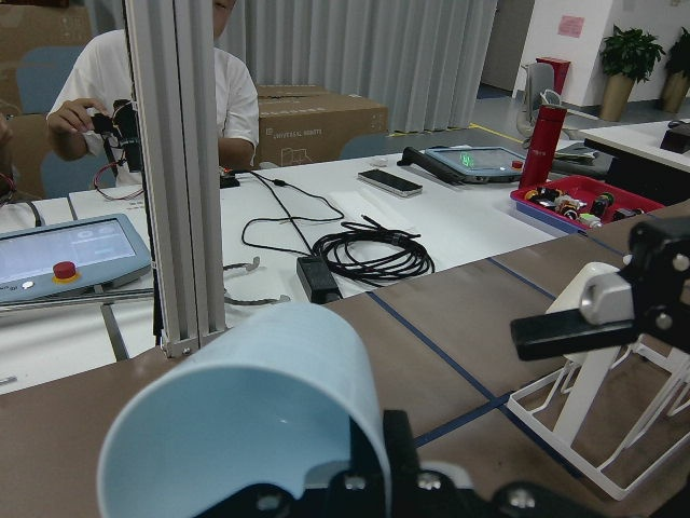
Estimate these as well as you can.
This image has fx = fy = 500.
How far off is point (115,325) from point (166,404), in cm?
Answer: 62.4 cm
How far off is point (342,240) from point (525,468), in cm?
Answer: 58.4 cm
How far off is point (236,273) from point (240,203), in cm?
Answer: 29.7 cm
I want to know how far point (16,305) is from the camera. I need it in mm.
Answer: 677 mm
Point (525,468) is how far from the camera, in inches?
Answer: 18.3 in
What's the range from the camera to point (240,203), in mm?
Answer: 1110 mm
